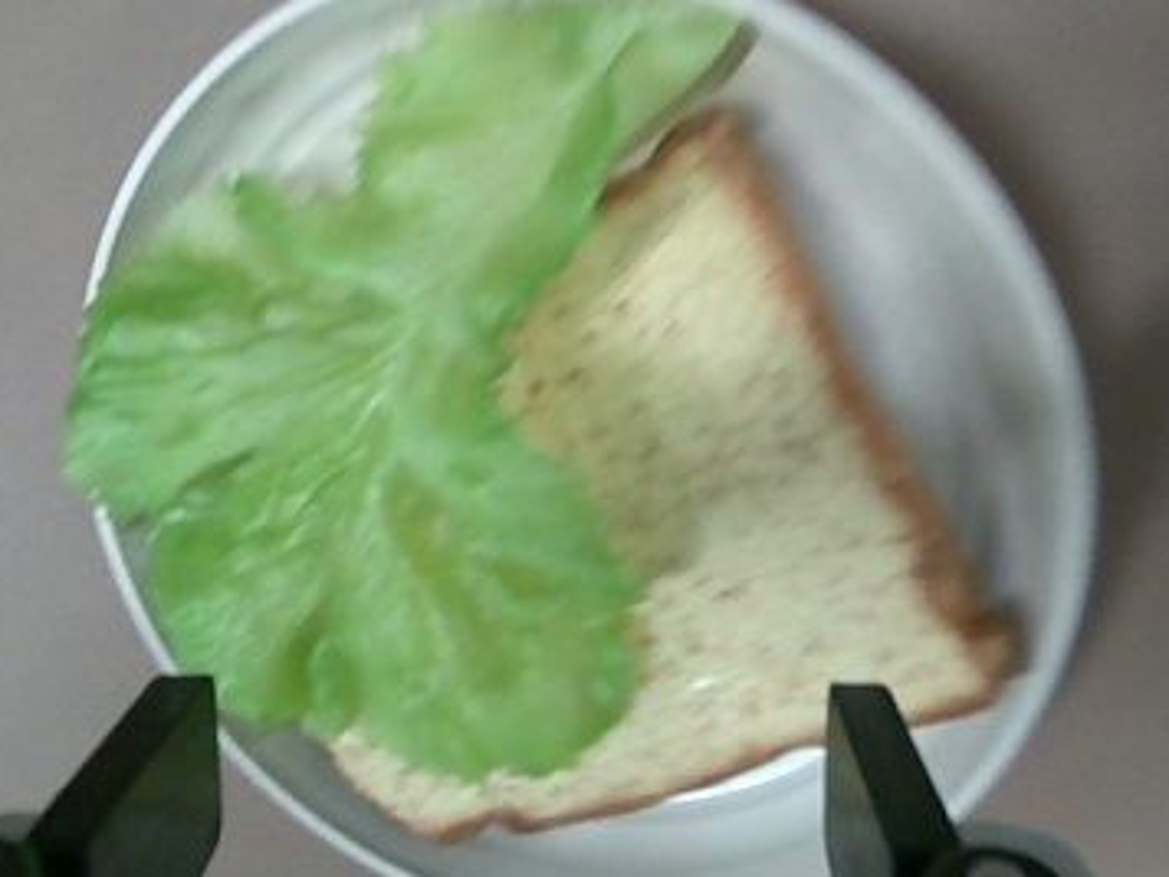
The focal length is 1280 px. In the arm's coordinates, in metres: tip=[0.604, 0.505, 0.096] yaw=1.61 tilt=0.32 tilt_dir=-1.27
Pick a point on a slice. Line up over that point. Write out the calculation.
Slice: at (684, 369)
Going straight down, the gripper lands at: (674, 517)
Offset right in the picture ≈ 0.002 m
Offset up in the picture ≈ 0.028 m
Picture right, in the arm's axes = (cos(yaw), sin(yaw)) = (cos(1.61), sin(1.61)) = (-0.039, 0.999)
Picture up, in the arm's axes = (-sin(yaw), cos(yaw)) = (-0.999, -0.039)
Move = offset right * picture right + offset up * picture up = 0.002 * (-0.039, 0.999) + 0.028 * (-0.999, -0.039) = (-0.028, 0.001) m
New position = tip + move = (0.604, 0.505) + (-0.028, 0.001) = (0.576, 0.506) m
Length of the move = sqrt((-0.028)^2 + 0.001^2) = 0.028 m
Lined up before moving (within 0.02 m)? 0.028 >= 0.02, so no
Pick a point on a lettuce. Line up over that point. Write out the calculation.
Lettuce: at (379, 560)
Going straight down, the gripper lands at: (674, 517)
Offset right in the picture ≈ -0.053 m
Offset up in the picture ≈ -0.008 m
Picture right, in the arm's axes = (cos(yaw), sin(yaw)) = (cos(1.61), sin(1.61)) = (-0.039, 0.999)
Picture up, in the arm's axes = (-sin(yaw), cos(yaw)) = (-0.999, -0.039)
Move = offset right * picture right + offset up * picture up = -0.053 * (-0.039, 0.999) + (-0.008) * (-0.999, -0.039) = (0.010, -0.053) m
New position = tip + move = (0.604, 0.505) + (0.010, -0.053) = (0.614, 0.452) m
Length of the move = sqrt(0.010^2 + (-0.053)^2) = 0.054 m
Lined up before moving (within 0.02 m)? 0.054 >= 0.02, so no
